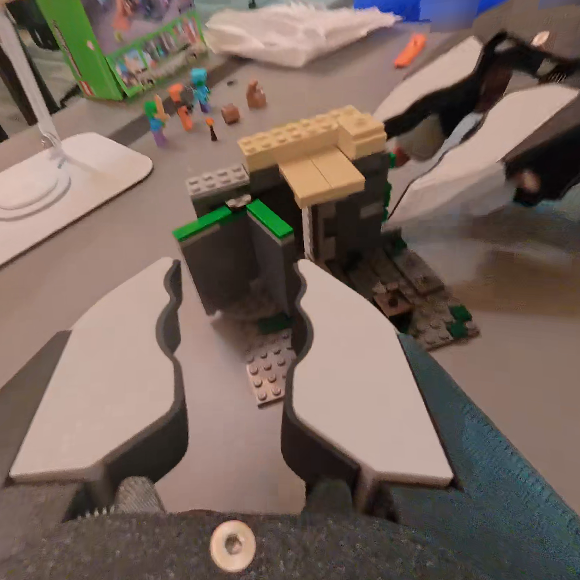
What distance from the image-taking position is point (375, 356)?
8.9 cm

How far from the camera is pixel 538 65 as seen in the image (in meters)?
0.210

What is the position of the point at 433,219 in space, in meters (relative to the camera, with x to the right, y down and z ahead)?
(0.100, -0.051, 0.288)

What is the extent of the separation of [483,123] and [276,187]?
10.8cm

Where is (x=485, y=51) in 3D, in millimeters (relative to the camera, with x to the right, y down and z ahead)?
(104, -131, 223)

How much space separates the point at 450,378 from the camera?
8.7 cm

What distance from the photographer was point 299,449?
7.3 cm

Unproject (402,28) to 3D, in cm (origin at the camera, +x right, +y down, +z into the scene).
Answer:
(15.3, -37.0, 55.6)

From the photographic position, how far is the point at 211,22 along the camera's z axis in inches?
24.05

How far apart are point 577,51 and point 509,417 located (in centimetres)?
17.0

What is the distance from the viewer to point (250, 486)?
173 millimetres

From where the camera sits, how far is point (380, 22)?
517mm

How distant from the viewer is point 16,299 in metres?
0.260

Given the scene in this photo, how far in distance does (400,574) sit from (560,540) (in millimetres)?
27

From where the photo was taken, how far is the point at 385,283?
24.6 cm
